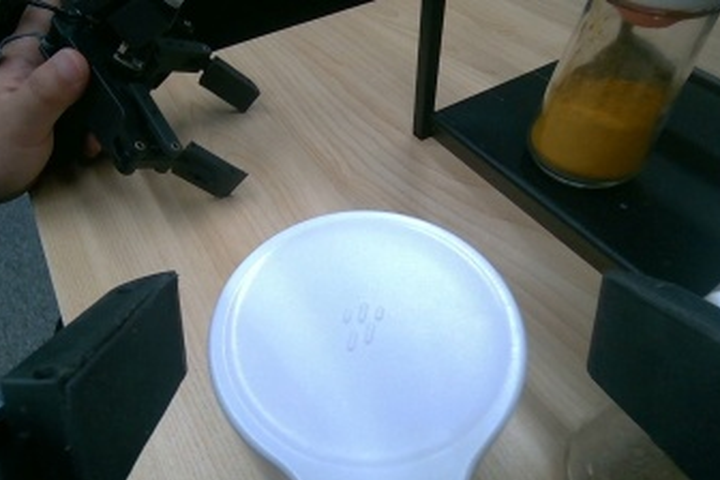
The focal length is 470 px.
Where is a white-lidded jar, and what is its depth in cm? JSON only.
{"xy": [369, 343], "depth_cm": 8.6}
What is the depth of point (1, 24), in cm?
25.9
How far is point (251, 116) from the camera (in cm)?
35.5
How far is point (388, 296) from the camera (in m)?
0.09
